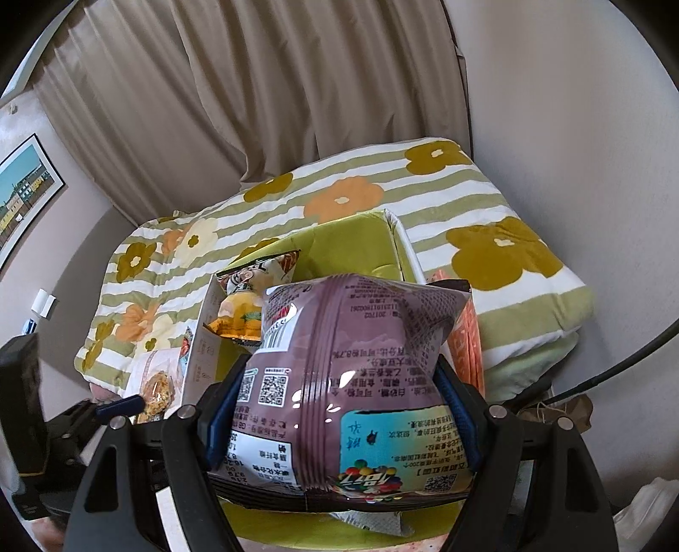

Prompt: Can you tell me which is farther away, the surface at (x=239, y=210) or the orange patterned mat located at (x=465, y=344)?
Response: the surface at (x=239, y=210)

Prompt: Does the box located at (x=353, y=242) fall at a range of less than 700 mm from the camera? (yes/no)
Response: yes

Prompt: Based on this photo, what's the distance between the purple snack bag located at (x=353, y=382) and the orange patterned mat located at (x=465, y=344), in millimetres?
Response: ~232 mm

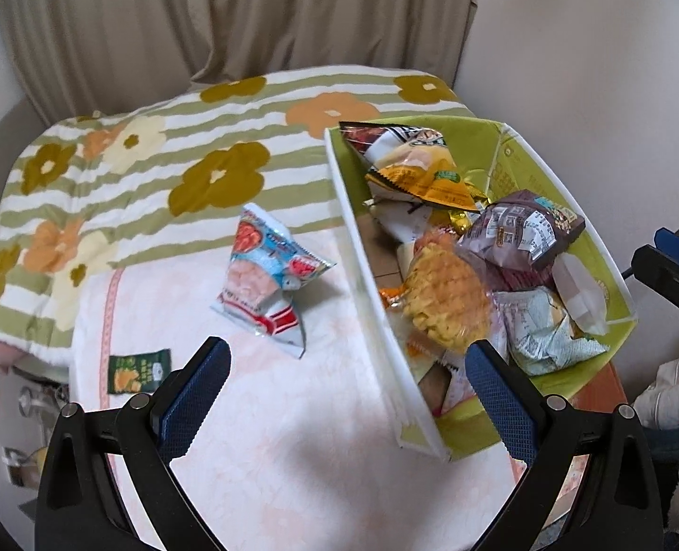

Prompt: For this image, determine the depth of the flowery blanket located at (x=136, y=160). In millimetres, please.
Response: ~717 mm

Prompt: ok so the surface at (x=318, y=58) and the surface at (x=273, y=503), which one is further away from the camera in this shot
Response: the surface at (x=318, y=58)

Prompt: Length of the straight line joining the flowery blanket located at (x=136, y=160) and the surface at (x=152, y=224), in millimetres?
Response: ~354 mm

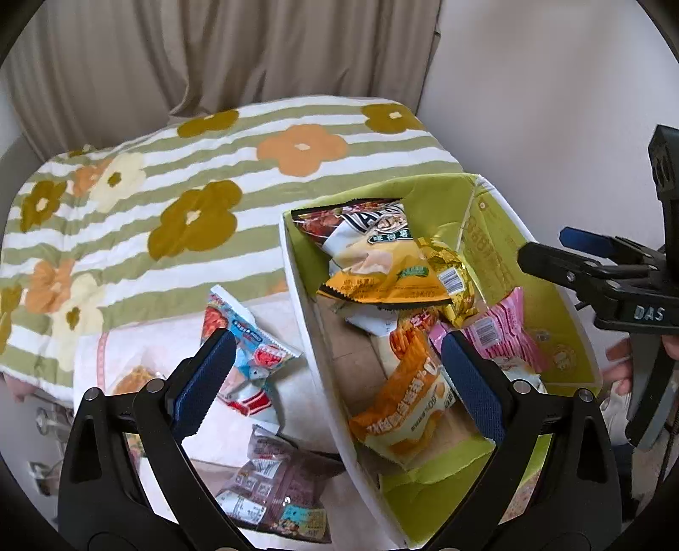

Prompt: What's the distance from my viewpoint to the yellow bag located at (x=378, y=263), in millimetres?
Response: ~190 mm

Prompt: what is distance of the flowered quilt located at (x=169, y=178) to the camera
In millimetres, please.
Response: ~694 mm

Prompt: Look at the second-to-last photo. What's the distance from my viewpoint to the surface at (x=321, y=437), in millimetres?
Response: ~250 mm

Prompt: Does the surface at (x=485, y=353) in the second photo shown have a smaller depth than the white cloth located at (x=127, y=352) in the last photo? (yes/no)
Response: yes

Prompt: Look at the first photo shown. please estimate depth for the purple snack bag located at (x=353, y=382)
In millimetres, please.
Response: ~75 mm

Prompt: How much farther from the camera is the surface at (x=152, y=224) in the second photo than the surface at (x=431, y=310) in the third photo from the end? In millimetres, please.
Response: 482 mm

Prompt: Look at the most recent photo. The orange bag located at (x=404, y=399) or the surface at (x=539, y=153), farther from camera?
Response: the surface at (x=539, y=153)

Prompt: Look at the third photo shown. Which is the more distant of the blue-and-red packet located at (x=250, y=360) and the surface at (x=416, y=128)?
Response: the surface at (x=416, y=128)

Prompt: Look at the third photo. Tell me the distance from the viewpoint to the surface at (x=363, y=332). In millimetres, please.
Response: ~292 mm

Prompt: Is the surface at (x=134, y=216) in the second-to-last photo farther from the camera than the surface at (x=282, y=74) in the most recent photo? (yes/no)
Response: no

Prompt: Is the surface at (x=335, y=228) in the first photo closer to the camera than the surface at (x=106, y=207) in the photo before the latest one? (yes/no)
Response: yes

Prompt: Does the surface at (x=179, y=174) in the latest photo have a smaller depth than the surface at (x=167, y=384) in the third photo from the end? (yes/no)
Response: no

